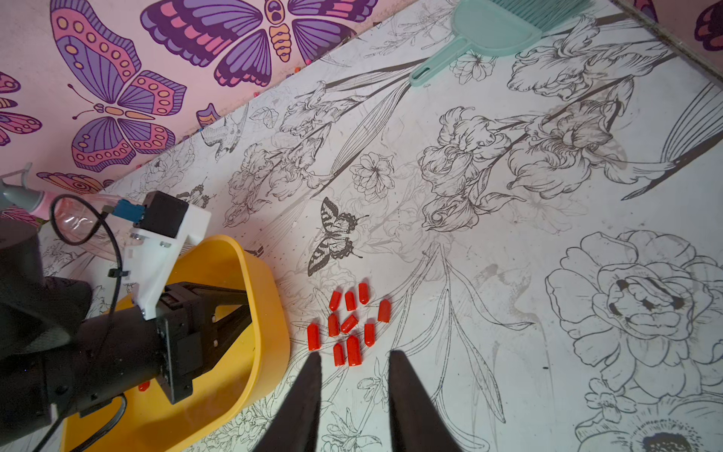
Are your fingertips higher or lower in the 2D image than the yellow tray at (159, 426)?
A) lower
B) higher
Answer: B) higher
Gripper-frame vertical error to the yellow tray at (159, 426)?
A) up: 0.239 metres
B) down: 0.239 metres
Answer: B) down: 0.239 metres
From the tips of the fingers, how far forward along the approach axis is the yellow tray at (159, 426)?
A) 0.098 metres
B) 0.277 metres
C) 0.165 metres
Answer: A) 0.098 metres
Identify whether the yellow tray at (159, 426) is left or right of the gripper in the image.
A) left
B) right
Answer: A) left
